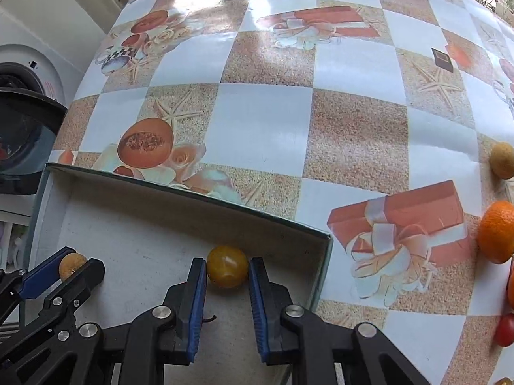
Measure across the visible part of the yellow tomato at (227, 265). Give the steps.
Real size ≈ 2.2 cm
Endpoints: (227, 245), (227, 289)
Size in pixels = 289 − 245 = 44 px
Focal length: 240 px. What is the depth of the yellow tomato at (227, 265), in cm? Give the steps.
Depth = focal length × real size ÷ size in pixels = 240 × 2.2 ÷ 44 = 12.0 cm
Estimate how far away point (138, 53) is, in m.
0.202
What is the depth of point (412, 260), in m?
0.104
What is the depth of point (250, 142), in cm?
14.6
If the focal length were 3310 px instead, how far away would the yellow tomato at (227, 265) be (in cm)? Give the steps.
Depth = focal length × real size ÷ size in pixels = 3310 × 2.2 ÷ 44 = 165.5 cm
